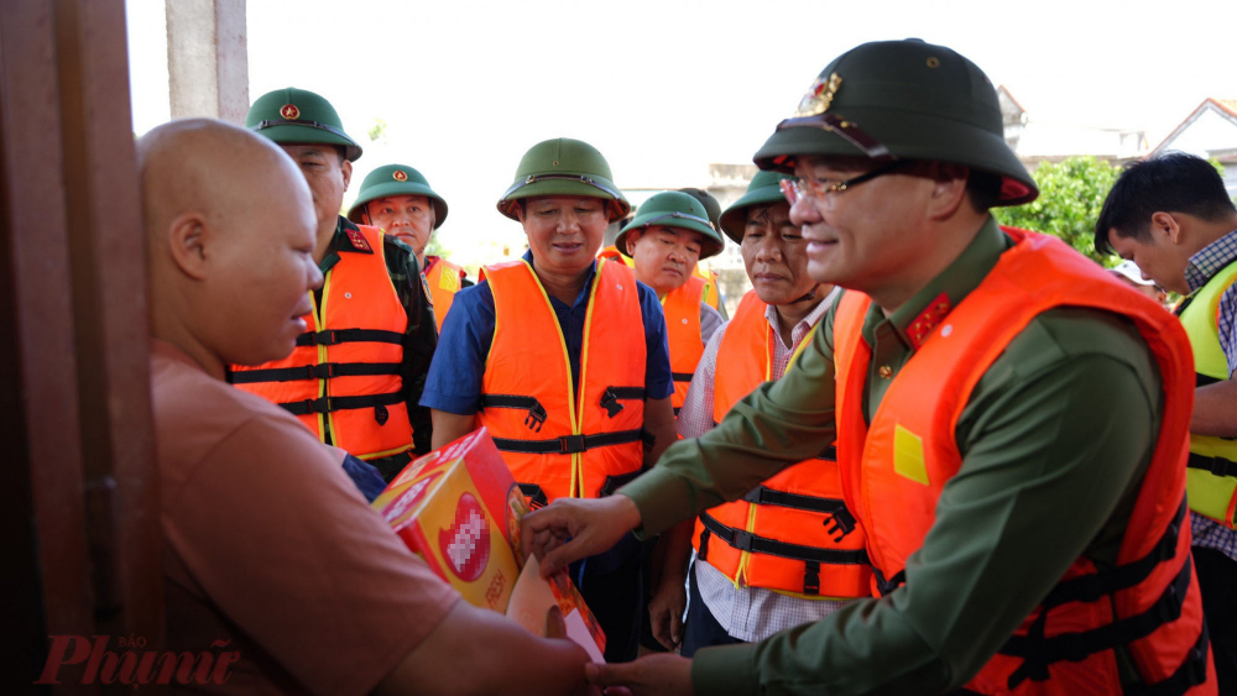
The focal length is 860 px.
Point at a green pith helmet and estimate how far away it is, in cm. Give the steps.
Pixel: (903, 115)
Edge pixels: (799, 103), (1002, 125)
Size in pixels = sqrt((1002 - 799)^2 + (125 - 103)^2) = 204 px
True size: about 23.4 cm
Depth = focal length * true size / size in pixels = 860 * 23.4 / 204 = 98.6 cm
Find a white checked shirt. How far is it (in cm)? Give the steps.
Pixel: (710, 580)
Edge pixels: (750, 642), (765, 310)
Size in pixels = sqrt((765 - 750)^2 + (642 - 310)^2) = 332 px
True size: about 56.1 cm
Depth = focal length * true size / size in pixels = 860 * 56.1 / 332 = 145.3 cm
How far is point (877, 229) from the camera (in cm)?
101.3
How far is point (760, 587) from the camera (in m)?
1.435
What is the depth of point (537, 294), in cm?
179.3
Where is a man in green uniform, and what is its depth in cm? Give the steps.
Pixel: (343, 318)
Edge pixels: (302, 92), (387, 477)
Size in pixels = sqrt((387 - 302)^2 + (477 - 92)^2) = 394 px
True size: about 84.5 cm
Depth = focal length * true size / size in pixels = 860 * 84.5 / 394 = 184.4 cm
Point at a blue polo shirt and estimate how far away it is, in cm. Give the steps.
Pixel: (478, 339)
Edge pixels: (436, 356), (663, 329)
Size in pixels = sqrt((663 - 436)^2 + (356 - 329)^2) = 229 px
True size: about 45.8 cm
Depth = focal length * true size / size in pixels = 860 * 45.8 / 229 = 172.0 cm
